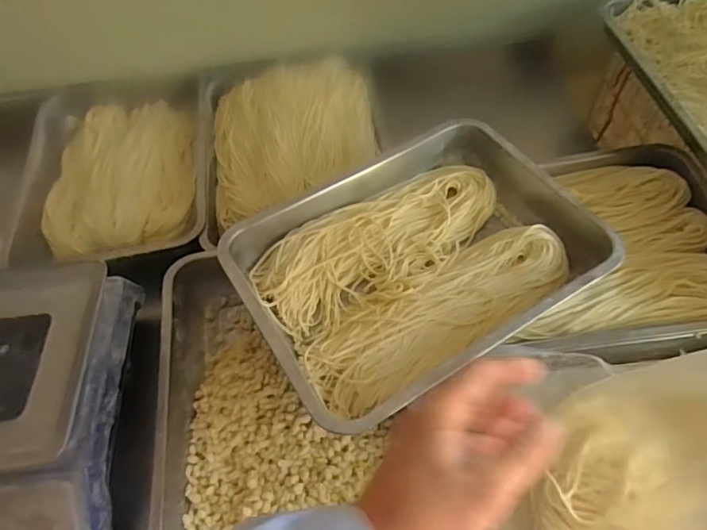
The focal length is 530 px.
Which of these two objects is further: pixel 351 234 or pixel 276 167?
pixel 276 167

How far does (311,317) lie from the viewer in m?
0.614

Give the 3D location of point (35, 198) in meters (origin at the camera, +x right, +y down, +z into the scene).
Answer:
(-0.488, -0.102, 0.806)

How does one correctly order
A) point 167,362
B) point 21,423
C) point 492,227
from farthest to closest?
point 492,227
point 167,362
point 21,423

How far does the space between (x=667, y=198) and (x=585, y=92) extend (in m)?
0.362

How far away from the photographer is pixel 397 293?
59.6cm

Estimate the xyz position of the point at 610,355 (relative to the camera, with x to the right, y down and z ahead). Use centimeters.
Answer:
(29.4, 10.3, 60.1)

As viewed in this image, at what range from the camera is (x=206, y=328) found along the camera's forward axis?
2.306 ft

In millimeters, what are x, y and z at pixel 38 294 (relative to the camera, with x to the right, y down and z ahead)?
(-367, 35, 613)

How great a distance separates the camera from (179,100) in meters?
0.920

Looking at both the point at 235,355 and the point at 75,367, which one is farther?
the point at 235,355

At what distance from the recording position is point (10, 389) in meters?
0.550

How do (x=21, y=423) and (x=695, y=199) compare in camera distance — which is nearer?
(x=21, y=423)

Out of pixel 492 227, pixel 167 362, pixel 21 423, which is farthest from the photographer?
pixel 492 227

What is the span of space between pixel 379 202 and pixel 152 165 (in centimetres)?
40.1

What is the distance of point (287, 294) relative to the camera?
0.608 m

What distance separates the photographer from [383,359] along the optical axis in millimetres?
545

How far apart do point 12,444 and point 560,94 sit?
3.250 feet

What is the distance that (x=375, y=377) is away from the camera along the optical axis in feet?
1.769

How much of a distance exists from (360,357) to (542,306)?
0.195 m

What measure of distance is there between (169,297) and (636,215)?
605mm

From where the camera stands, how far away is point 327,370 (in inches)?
21.64

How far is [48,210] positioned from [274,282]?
1.436 feet
